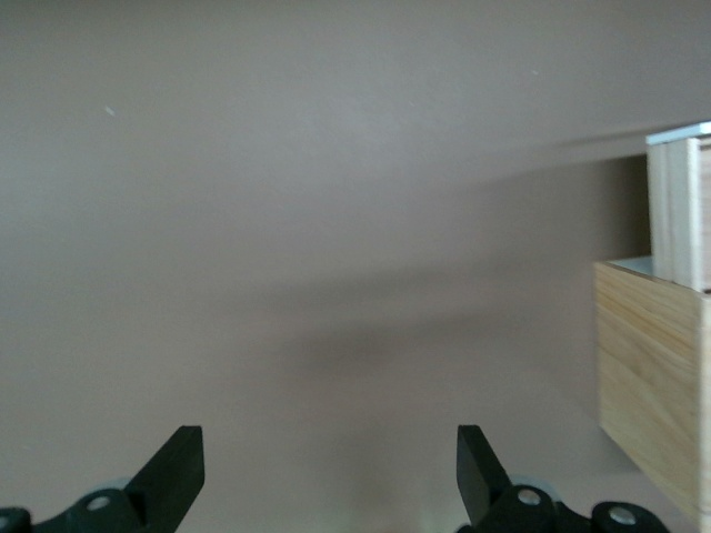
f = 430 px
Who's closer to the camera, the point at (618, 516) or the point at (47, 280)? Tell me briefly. The closer one is the point at (618, 516).
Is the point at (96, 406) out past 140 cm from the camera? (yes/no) no
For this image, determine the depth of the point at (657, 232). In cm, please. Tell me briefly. Estimated at 48.3 cm.
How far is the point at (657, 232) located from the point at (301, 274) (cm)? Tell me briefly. It comes to 44.4 cm.
